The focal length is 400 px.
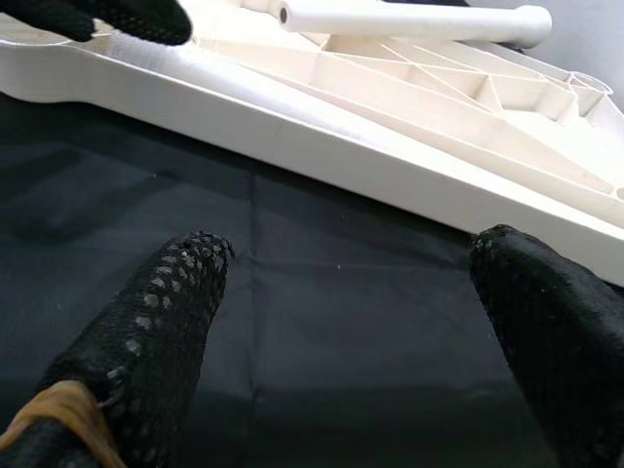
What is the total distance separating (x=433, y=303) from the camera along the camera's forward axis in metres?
0.199

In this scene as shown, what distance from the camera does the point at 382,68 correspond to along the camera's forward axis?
315 millimetres

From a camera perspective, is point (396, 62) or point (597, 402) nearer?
point (597, 402)

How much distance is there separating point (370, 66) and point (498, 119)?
0.105 meters

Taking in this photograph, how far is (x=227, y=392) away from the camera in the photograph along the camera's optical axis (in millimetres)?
149

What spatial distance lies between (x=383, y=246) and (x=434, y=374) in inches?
2.82

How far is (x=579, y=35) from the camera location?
55.4 cm

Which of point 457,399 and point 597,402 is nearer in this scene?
point 597,402

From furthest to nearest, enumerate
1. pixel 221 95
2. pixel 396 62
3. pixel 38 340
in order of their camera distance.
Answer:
pixel 396 62, pixel 221 95, pixel 38 340

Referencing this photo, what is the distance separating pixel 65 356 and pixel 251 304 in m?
0.119

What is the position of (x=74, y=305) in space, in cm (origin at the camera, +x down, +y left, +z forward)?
(3.0, 9.2, 15.2)

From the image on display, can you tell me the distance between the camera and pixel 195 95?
0.716 feet

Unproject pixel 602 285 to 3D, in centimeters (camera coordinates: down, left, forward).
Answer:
(1.0, -4.9, 6.7)

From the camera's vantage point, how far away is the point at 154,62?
0.217 metres

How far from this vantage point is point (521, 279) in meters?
0.077

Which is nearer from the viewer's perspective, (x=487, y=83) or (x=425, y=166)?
(x=425, y=166)

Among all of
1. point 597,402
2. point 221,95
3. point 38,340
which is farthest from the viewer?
point 221,95

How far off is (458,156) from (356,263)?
0.328 feet

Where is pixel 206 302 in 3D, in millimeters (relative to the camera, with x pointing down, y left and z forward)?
(16, 23, 84)

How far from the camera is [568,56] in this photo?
0.566m

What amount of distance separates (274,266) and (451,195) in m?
0.113

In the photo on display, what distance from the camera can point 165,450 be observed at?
0.062m

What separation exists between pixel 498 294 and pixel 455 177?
150 millimetres
